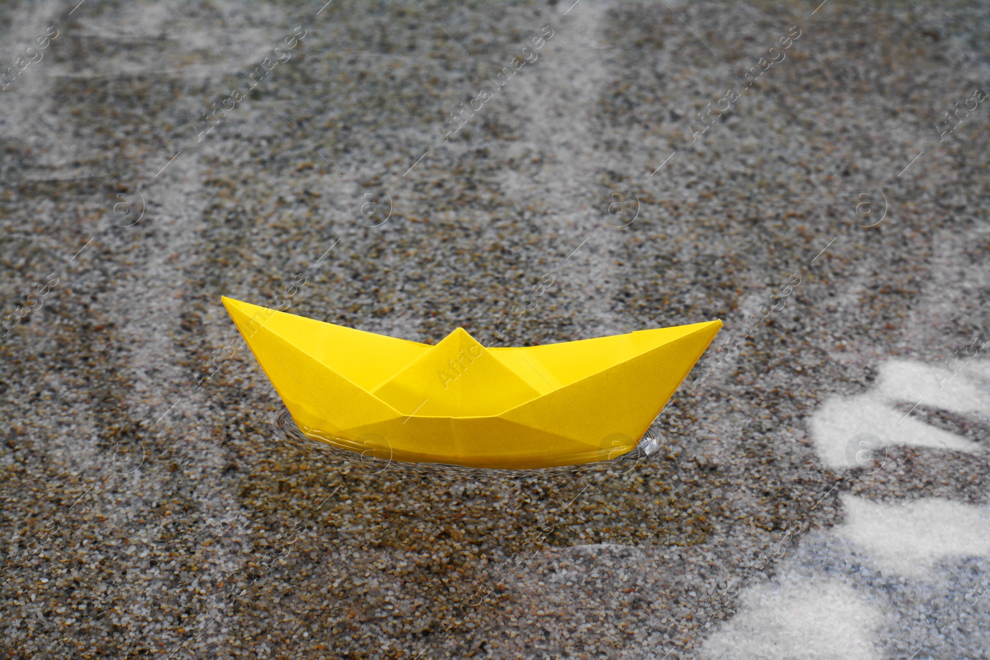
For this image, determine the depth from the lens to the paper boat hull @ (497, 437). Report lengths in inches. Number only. 17.0
